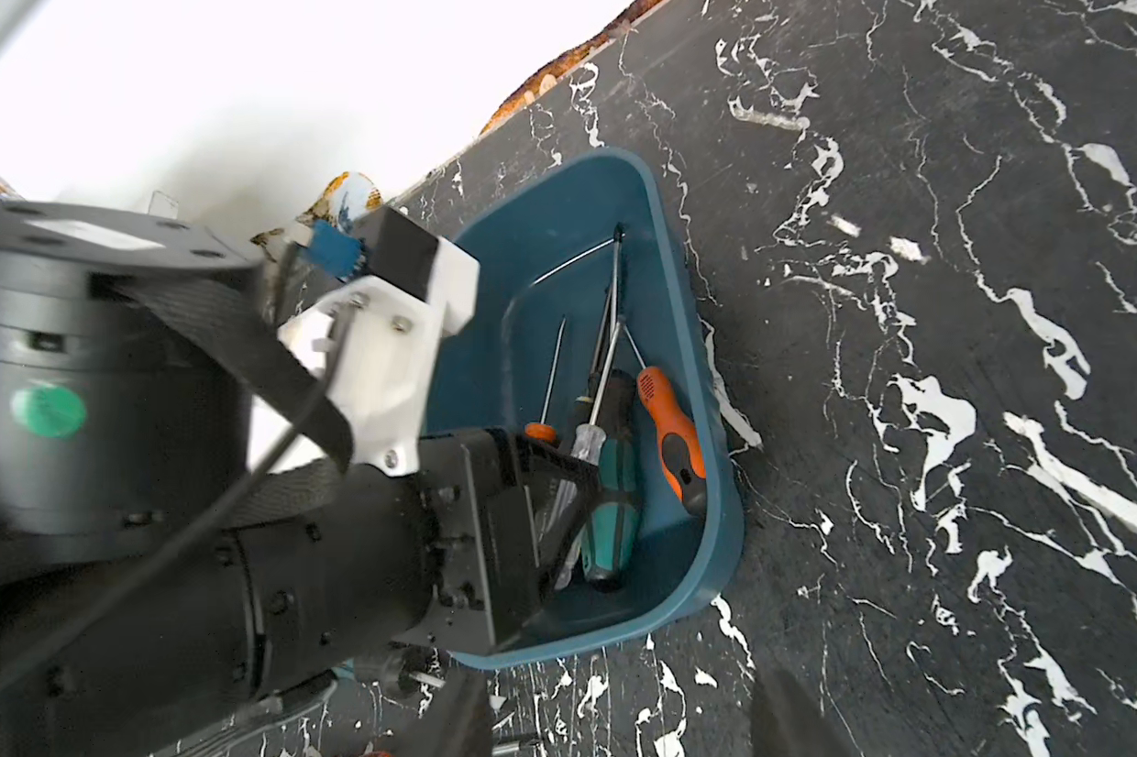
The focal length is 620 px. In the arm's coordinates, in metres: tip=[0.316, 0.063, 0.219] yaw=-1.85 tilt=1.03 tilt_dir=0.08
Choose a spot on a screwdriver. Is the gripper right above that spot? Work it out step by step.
Screwdriver: at (675, 430)
Spot straight below the gripper: (876, 695)
Error right in the picture ≈ -0.075 m
Error up in the picture ≈ 0.113 m
Picture right, in the arm's axes = (cos(yaw), sin(yaw)) = (cos(-1.85), sin(-1.85)) = (-0.276, -0.961)
Picture up, in the arm's axes = (-sin(yaw), cos(yaw)) = (0.961, -0.276)
Move = error right × picture right + error up × picture up = -0.075 × (-0.276, -0.961) + 0.113 × (0.961, -0.276) = (0.129, 0.041) m
Target = tip + move = (0.316, 0.063) + (0.129, 0.041) = (0.445, 0.104) m
Length of the move = √(0.129² + 0.041²) = 0.135 m
Lined up (within 0.02 m)? 0.135 ≥ 0.02, so no
